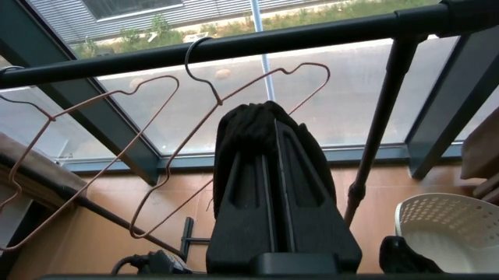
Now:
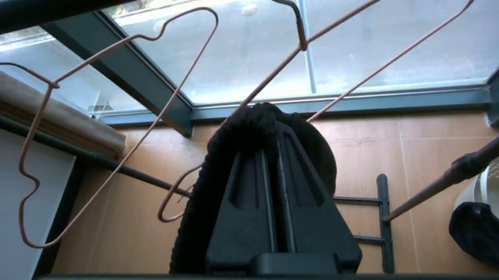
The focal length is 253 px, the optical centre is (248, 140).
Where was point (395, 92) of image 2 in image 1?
[338, 148]
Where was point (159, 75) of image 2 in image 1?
[131, 126]
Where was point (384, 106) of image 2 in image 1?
[329, 159]
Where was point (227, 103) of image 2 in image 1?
[193, 154]
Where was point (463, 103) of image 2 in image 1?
[390, 157]
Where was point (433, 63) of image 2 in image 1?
[363, 125]
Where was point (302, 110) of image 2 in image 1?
hidden
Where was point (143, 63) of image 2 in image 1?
[117, 114]
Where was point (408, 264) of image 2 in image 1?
out of view
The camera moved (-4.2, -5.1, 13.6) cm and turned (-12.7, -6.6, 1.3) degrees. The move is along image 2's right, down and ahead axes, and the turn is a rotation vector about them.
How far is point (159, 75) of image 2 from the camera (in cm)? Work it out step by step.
Match in image 1: (131, 126)
Lens distortion: small
Without the rotation = (131, 126) rotated by (12.7, 6.6, -1.3) degrees = (160, 72)
Parallax in y = 72 - 75 = -3 px, too small to triangulate
Estimated depth ≈ 140.7 cm
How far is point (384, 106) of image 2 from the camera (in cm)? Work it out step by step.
Match in image 1: (329, 159)
Lens distortion: small
Without the rotation = (329, 159) rotated by (12.7, 6.6, -1.3) degrees = (363, 100)
Parallax in x = 363 - 384 = -21 px
Pixels from centre = 363 - 248 = 115 px
Depth = (focal length · move right - pixels from centre · move ahead) / parallax = (253 · (-4.2) - 115 · 13.6) / (-21) = (-1062.6 - 1564) / (-21) = -2626.6 / (-21) = 125.1 cm
